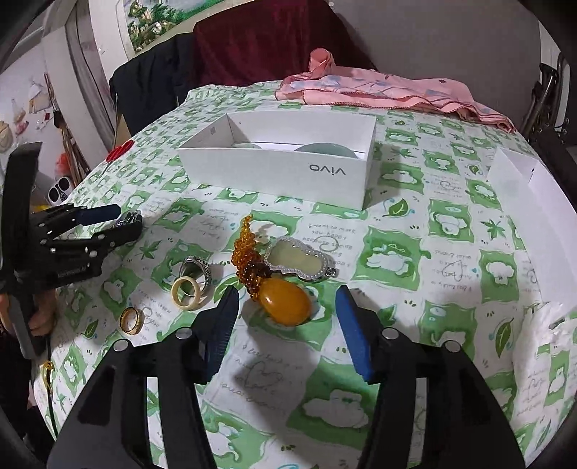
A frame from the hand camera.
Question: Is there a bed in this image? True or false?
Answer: false

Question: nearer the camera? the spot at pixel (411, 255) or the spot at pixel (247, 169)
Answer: the spot at pixel (411, 255)

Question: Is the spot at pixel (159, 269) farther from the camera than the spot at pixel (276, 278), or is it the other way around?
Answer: the spot at pixel (159, 269)

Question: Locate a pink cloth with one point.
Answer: (390, 92)

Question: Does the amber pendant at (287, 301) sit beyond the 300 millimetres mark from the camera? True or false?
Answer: false

